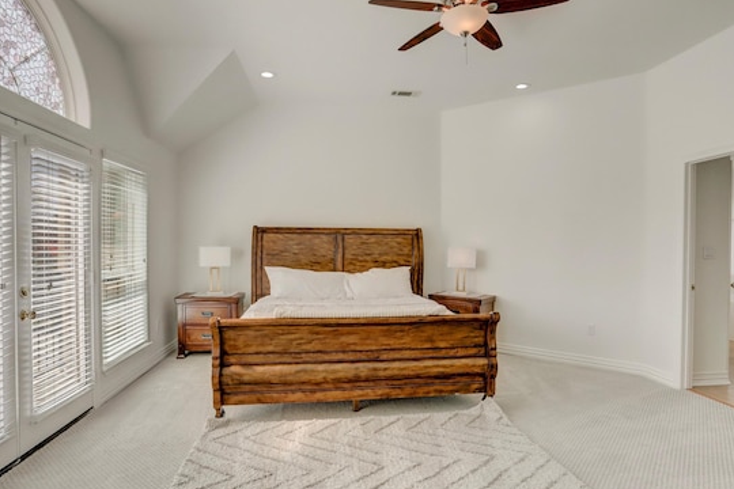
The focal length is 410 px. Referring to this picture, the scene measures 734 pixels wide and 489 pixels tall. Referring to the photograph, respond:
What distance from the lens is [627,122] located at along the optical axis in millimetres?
4059

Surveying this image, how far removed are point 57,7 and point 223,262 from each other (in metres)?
2.54

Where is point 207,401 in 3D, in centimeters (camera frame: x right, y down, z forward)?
(-126, 124, 329)

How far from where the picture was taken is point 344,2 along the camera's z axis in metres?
2.88

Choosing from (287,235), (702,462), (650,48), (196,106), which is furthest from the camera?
(287,235)

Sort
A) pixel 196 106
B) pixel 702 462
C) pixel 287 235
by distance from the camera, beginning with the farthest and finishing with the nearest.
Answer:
1. pixel 287 235
2. pixel 196 106
3. pixel 702 462

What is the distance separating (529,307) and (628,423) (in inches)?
71.7

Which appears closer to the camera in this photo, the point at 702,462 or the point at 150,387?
the point at 702,462

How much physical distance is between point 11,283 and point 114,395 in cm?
148

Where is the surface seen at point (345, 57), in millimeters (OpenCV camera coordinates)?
(-185, -1672, 3762)

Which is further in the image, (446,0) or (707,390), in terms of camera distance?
(707,390)

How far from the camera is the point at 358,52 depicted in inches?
143

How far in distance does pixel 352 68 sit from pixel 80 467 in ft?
12.0

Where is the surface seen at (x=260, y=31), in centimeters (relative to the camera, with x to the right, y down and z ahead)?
(-84, -167, 333)

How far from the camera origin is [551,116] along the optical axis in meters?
4.46

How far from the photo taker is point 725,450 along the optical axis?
2460 millimetres

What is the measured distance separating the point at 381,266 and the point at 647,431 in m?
3.03

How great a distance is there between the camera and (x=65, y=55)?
2.99m

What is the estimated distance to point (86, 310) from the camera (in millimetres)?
3068

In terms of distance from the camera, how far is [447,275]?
5.11m

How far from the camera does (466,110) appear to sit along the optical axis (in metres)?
4.96

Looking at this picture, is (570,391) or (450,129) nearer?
(570,391)

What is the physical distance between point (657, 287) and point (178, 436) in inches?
165
